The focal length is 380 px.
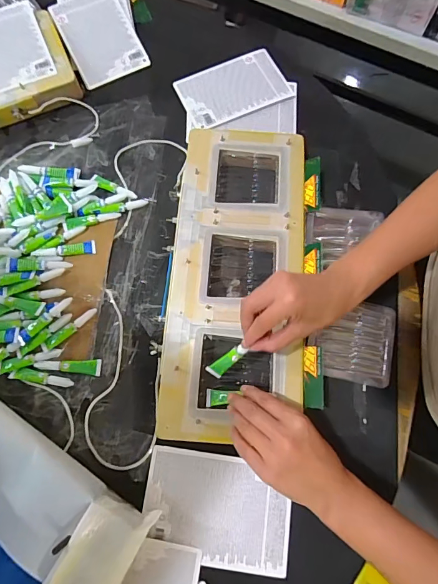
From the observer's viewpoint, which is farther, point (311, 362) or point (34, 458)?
point (311, 362)

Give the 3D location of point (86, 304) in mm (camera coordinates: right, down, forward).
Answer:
(-179, 17, 506)

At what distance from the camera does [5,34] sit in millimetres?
607

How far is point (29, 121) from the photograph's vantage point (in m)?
0.599

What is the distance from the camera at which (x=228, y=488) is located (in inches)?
17.35

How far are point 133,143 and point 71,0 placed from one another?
29.2 cm

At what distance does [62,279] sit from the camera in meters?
0.507

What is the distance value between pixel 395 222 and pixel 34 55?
597 mm

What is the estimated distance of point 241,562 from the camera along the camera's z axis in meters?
0.419

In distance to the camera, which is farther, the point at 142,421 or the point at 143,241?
the point at 143,241

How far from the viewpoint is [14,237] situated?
20.16 inches

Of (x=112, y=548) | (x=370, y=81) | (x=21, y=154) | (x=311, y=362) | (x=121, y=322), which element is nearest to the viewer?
(x=112, y=548)

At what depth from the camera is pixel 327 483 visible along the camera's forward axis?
0.352 meters

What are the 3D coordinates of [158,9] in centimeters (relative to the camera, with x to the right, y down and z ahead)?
(-10.8, -51.0, 67.6)

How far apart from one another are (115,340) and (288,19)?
68.4cm

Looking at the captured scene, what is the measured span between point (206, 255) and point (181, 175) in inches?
5.45

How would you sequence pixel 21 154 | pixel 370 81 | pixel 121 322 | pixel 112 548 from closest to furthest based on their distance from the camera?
pixel 112 548 < pixel 121 322 < pixel 21 154 < pixel 370 81

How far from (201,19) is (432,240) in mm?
593

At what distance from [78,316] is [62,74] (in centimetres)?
38.4

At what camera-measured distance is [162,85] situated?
625 millimetres

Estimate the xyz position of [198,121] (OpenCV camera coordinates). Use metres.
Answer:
(-0.032, -0.268, 0.592)

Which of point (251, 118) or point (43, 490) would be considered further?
point (251, 118)

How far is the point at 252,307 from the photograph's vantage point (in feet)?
1.291
